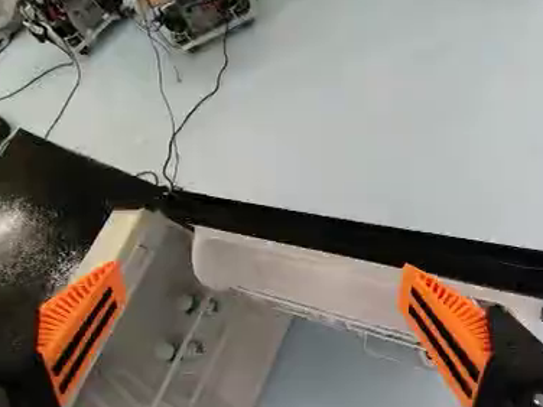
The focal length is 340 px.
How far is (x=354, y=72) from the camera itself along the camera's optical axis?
4.617ft

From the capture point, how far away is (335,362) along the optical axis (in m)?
1.046

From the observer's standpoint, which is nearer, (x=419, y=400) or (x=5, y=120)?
(x=419, y=400)

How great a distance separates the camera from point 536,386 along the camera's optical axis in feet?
0.367

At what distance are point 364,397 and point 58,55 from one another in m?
2.717

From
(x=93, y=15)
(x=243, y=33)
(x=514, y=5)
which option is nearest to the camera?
(x=514, y=5)

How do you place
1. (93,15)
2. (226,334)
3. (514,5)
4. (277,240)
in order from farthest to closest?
(93,15) → (514,5) → (226,334) → (277,240)

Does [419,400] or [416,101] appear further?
[416,101]

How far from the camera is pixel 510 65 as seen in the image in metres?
1.185

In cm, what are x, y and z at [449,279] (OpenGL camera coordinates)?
(16.4, -7.0, -32.0)

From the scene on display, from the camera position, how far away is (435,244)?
1.052 feet

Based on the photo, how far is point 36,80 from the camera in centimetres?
232.9

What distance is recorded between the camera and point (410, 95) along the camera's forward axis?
1.280 meters

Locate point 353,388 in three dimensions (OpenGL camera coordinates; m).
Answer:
(0.235, -0.533, -1.003)

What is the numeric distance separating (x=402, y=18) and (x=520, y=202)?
0.886m

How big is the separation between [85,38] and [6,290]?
7.194 ft

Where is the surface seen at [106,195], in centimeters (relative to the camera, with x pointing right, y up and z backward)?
(-23.3, 1.1, -48.2)

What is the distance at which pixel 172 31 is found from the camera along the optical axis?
5.647 feet

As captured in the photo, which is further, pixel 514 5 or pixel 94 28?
pixel 94 28

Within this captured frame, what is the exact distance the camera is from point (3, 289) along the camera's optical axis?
1.616ft

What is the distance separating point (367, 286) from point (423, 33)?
4.392ft

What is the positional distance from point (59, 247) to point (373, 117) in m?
1.139

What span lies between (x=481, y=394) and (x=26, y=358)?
0.152m
